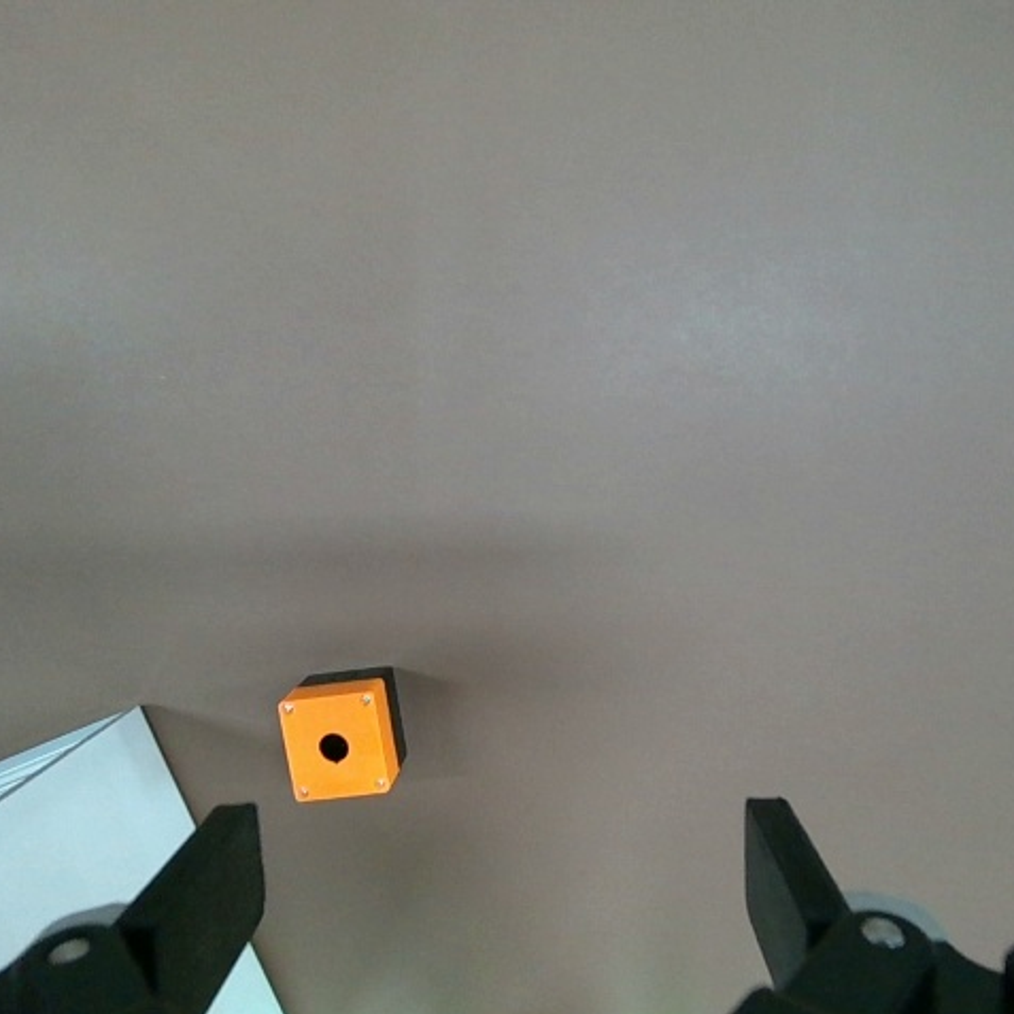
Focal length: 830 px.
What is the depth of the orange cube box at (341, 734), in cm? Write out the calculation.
Physical size: about 8.4 cm
Edges: (284, 741), (400, 728)
Apparent size = sqrt((400 - 284)^2 + (741 - 728)^2) = 117 px
Distance from the camera = focal length * physical size / apparent size = 830 * 8.4 / 117 = 59.6 cm
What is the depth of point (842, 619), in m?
0.63
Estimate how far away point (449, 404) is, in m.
0.62
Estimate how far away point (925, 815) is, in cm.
65.2
